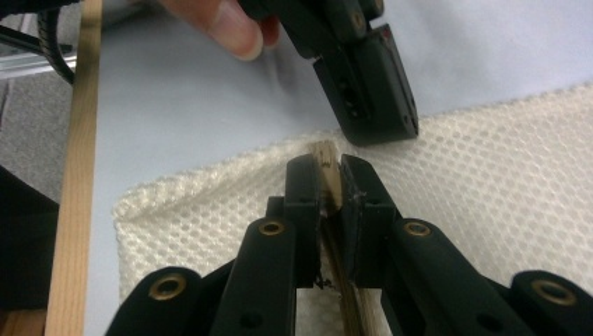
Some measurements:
<question>How far away from the viewer does the thin tan strip @ [325, 163] sit? Report lengths in centimeters.</question>
<answer>Roughly 10.0 cm.</answer>
<question>Report the depth value at the surface at [575, 16]. Report lengths in centimeters.</question>
<answer>15.1 cm.</answer>
<question>State how much farther from the camera the surface at [592, 133] is than the surface at [365, 241]. Report lengths in centimeters.</question>
<answer>I'd say 4.6 cm.</answer>
<question>Guess how far the surface at [237, 220] is from the lens. Report lengths in centimeters.</question>
<answer>That's 11.2 cm.</answer>
<question>Need depth of the surface at [112, 276] from the camera. Report lengths in centimeters.</question>
<answer>Depth: 10.8 cm.</answer>
<question>What's the 3D distance the thin tan strip @ [325, 163] to the surface at [505, 121]? Report lengths in centimeters.</question>
<answer>About 8.0 cm.</answer>
<question>So is the surface at [446, 188] further from the camera than 20 cm, would you say?</question>
<answer>No.</answer>
